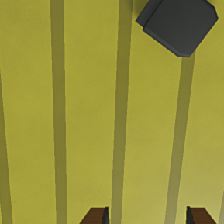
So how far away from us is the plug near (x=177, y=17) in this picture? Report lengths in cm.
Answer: Close to 17.4 cm.
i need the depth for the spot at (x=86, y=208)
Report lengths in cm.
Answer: Somewhere near 23.1 cm.
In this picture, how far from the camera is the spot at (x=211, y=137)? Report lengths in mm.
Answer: Looks like 206 mm.
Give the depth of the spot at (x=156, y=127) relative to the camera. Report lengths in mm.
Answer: 207 mm or so.
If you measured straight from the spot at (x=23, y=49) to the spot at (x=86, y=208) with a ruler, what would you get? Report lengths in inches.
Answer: roughly 4.8 in
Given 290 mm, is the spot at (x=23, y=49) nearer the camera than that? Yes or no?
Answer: yes
